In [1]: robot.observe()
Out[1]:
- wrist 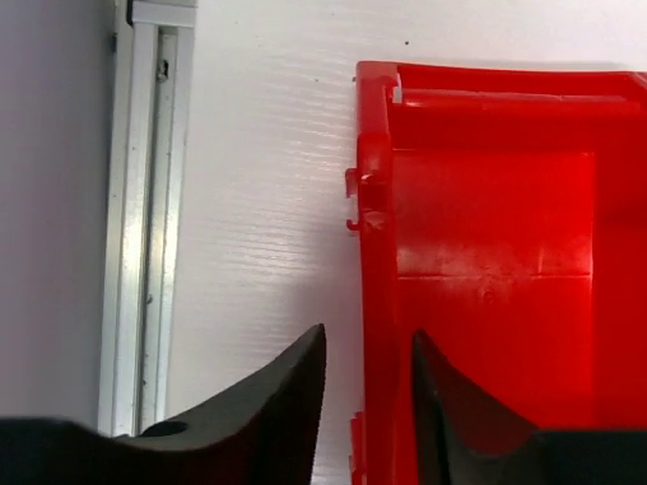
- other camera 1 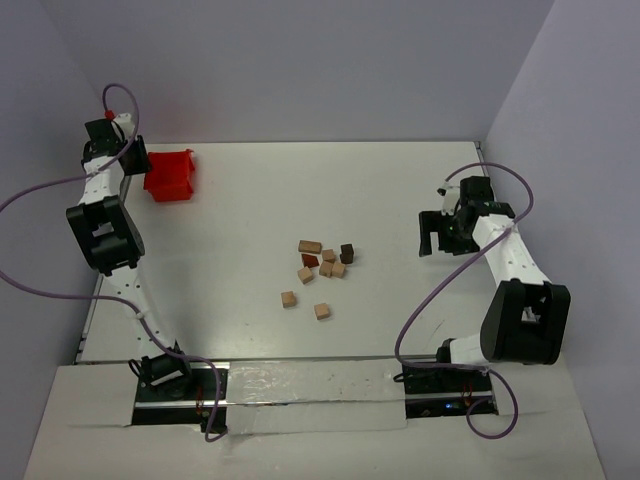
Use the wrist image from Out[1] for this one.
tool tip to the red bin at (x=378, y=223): 3.4 cm
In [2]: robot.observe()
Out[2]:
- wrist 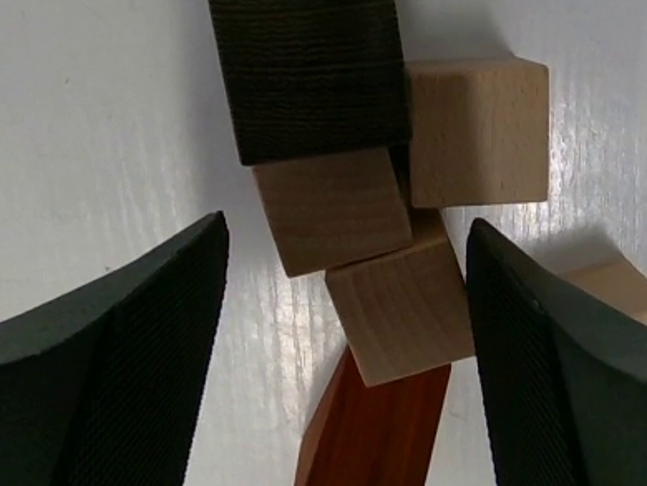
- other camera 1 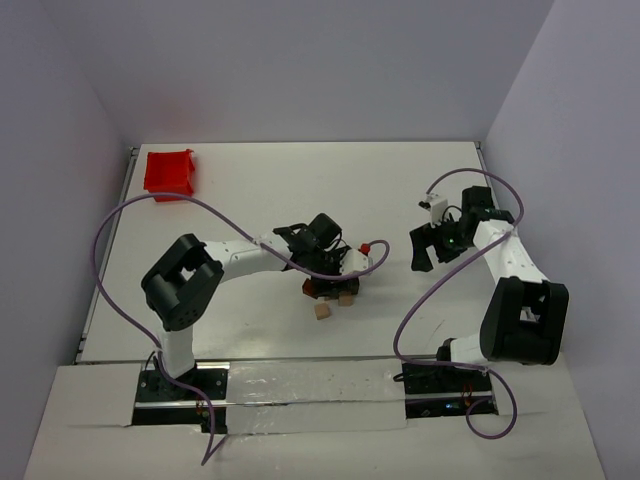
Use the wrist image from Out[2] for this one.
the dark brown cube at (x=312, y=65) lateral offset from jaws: left: 0.3 cm
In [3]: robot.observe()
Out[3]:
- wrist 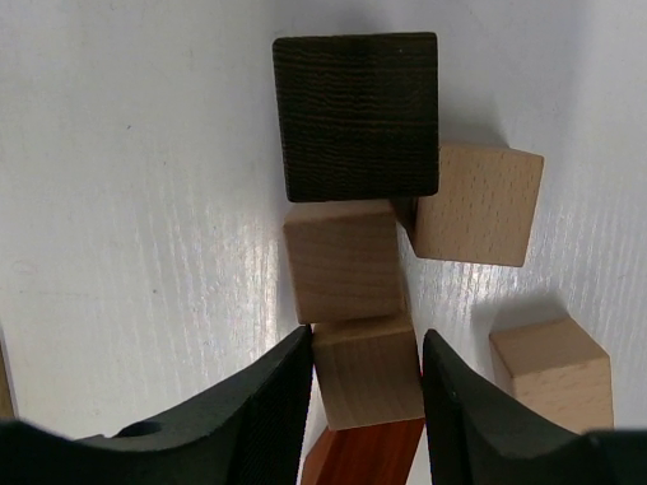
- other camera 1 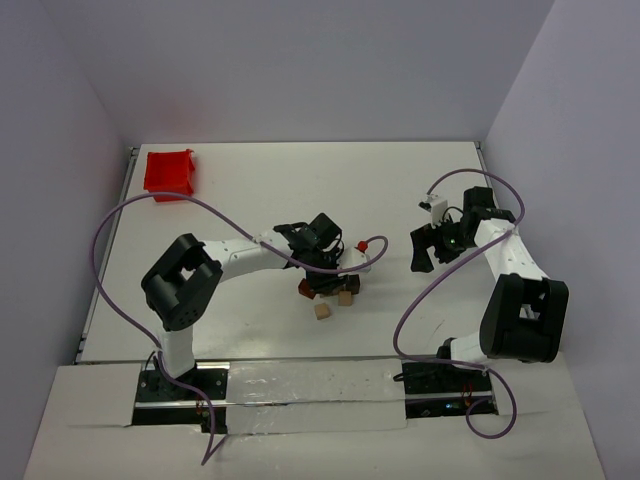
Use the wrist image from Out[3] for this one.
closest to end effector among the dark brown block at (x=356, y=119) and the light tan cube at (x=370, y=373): the light tan cube
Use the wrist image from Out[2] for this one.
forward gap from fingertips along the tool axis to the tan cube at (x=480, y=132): 1.0 cm
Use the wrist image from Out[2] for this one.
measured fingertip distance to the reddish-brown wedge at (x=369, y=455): 6.5 cm
